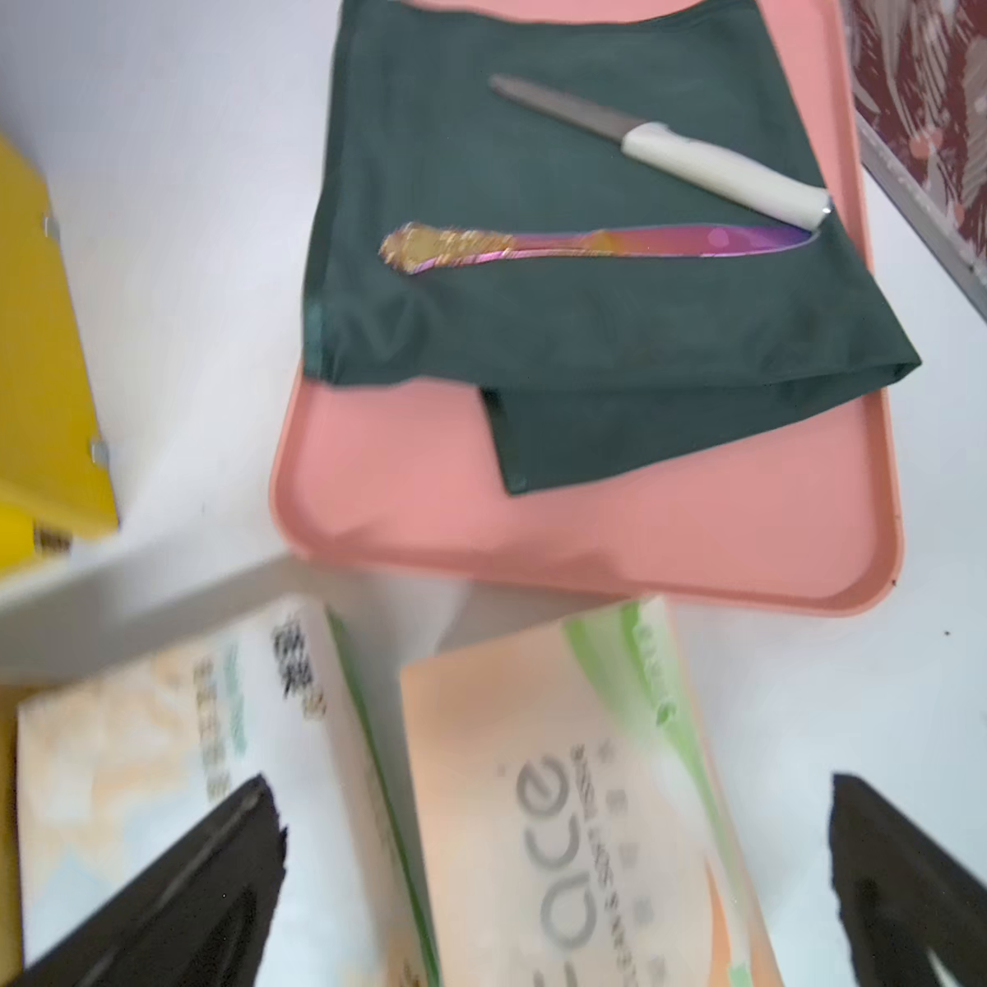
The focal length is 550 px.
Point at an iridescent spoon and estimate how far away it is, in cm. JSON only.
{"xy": [609, 243], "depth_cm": 28.1}
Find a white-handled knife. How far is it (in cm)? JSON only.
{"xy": [696, 159], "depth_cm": 29.0}
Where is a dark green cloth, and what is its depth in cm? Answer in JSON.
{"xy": [568, 298], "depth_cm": 26.8}
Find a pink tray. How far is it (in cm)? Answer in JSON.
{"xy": [609, 529], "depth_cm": 24.1}
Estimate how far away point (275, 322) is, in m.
0.272
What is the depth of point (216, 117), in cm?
31.2
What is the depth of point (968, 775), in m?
0.216
